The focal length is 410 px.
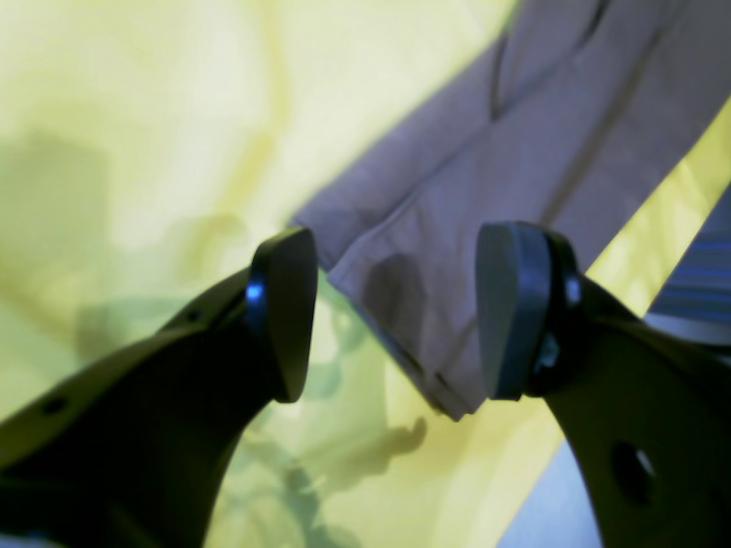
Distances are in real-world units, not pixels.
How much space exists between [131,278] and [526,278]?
0.151 m

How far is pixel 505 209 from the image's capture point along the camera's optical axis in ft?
0.697

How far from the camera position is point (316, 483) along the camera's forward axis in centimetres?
19.7

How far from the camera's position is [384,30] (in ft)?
0.626

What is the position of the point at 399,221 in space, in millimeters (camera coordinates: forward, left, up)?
(199, -17, 25)

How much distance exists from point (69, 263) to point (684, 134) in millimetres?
339

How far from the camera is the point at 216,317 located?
8.6cm

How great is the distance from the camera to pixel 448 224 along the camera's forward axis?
0.678ft

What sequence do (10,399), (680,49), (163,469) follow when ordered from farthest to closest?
(680,49)
(10,399)
(163,469)

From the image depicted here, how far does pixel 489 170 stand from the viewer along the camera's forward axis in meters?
0.208

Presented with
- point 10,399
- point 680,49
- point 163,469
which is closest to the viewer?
point 163,469

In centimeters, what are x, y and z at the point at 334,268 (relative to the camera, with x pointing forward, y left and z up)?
(19.1, 1.3, 0.3)

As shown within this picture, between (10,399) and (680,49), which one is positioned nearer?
(10,399)

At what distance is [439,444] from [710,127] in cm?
29.6

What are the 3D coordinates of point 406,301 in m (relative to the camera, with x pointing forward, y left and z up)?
(0.202, -0.020, -0.014)

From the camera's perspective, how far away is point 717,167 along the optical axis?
28.2 cm

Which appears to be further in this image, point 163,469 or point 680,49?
point 680,49

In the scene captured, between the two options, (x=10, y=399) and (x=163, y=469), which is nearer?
(x=163, y=469)

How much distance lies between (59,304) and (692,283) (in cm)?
44.1

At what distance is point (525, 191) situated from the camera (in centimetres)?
21.5

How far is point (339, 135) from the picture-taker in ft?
0.615

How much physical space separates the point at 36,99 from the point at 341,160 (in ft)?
0.359

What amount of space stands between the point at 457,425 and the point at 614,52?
0.750 ft
